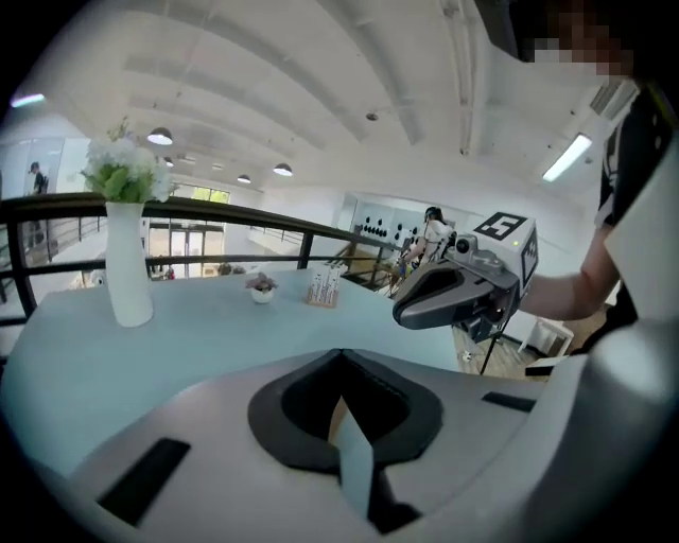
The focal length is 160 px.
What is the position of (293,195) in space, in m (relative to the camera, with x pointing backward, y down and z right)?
(-5.412, -2.767, -1.700)

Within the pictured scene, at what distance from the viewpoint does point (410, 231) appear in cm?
488.0

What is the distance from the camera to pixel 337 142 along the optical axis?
398.4cm

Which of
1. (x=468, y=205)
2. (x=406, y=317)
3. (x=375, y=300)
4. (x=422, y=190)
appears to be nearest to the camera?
(x=406, y=317)

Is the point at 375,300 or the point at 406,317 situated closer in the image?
the point at 406,317

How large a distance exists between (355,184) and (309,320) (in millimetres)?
4457

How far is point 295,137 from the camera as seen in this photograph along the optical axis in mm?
3795

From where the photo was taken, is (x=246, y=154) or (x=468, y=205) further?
(x=246, y=154)

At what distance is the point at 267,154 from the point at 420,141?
4922 mm

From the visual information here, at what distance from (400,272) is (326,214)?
3.752 meters

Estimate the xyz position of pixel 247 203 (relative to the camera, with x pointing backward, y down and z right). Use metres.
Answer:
(-5.815, -2.830, -3.816)

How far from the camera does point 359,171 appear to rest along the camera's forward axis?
13.002 feet

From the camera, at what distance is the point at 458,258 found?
0.589ft

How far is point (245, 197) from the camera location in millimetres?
5734

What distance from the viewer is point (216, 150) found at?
3.937 metres

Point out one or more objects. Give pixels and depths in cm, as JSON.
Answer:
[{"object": "card stand", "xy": [324, 286], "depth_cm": 53.8}, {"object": "small potted plant", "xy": [261, 288], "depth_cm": 42.1}]

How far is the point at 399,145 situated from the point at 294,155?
3786 millimetres

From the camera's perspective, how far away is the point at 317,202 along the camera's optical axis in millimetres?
4988
